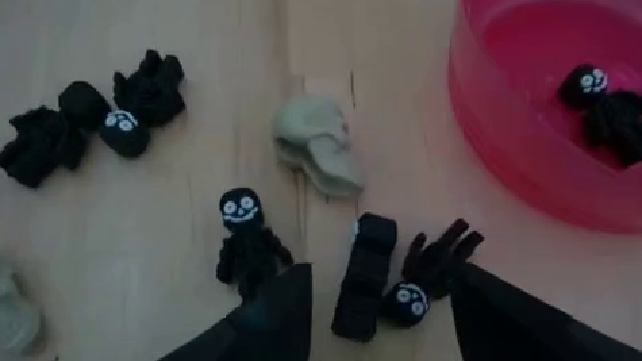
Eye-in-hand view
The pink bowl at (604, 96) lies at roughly 136 millimeters from the camera.
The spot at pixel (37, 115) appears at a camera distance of 135 millimeters.
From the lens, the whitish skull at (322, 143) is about 127 millimeters away.
